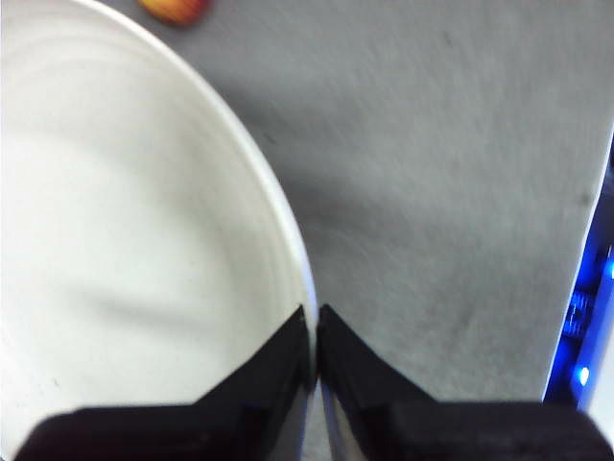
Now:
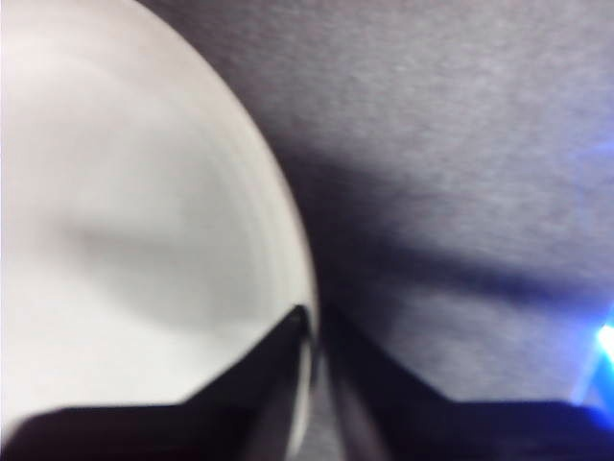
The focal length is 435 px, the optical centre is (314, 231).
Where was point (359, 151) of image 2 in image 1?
[467, 250]
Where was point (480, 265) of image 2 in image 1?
[516, 296]
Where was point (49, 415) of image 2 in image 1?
on the gripper
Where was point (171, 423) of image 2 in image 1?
on the gripper
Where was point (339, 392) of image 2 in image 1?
on the gripper
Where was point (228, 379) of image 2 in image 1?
on the gripper
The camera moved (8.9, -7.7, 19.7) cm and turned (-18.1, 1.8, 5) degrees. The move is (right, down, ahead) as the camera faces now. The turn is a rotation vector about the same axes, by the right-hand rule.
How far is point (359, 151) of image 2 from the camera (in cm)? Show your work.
Match in image 1: (467, 250)
Lens distortion: small
With the camera's turn undone = (467, 250) rotated by (18.1, -1.8, -5) degrees = (453, 97)
Disparity in x = 453 - 359 = 94 px
Pixels from centre = 453 - 314 = 139 px
Depth = (focal length * move right - pixels from centre * move ahead) / disparity = (435 * 8.9 - 139 * 19.7) / 94 = (3871.5 - 2738.3) / 94 = 1133.2 / 94 = 12.1 cm
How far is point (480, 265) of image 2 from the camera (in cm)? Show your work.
Match in image 1: (516, 296)
Lens distortion: small
With the camera's turn undone = (516, 296) rotated by (18.1, -1.8, -5) degrees = (500, 140)
Disparity in y = 140 - 265 = -125 px
Pixels from centre = 140 - 231 = -91 px
Depth = (focal length * move down - pixels from centre * move ahead) / disparity = (435 * (-7.7) - (-91) * 19.7) / (-125) = (-3349.5 - (-1792.7)) / (-125) = -1556.8 / (-125) = 12.5 cm
